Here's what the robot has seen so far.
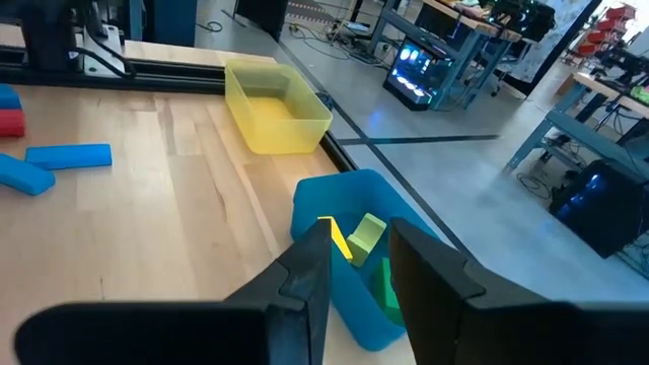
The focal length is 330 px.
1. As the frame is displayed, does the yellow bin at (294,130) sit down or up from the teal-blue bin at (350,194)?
Up.
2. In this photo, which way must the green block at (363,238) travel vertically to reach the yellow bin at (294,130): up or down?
Up.
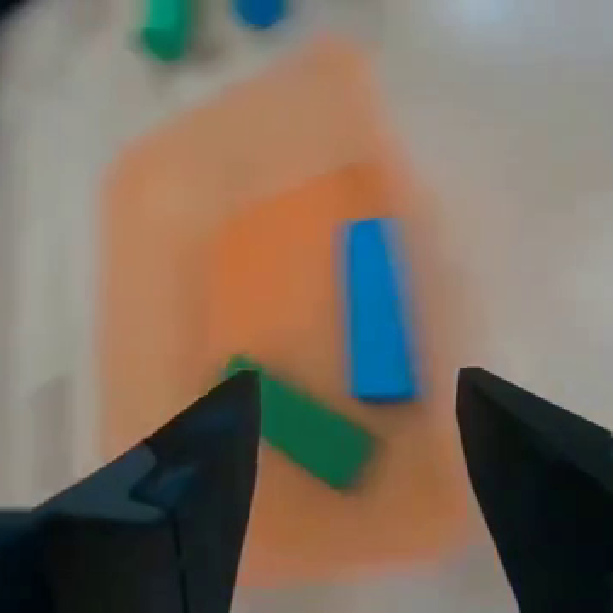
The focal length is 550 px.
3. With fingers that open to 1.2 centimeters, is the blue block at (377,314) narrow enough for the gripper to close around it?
No.
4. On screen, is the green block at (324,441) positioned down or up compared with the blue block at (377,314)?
Down.
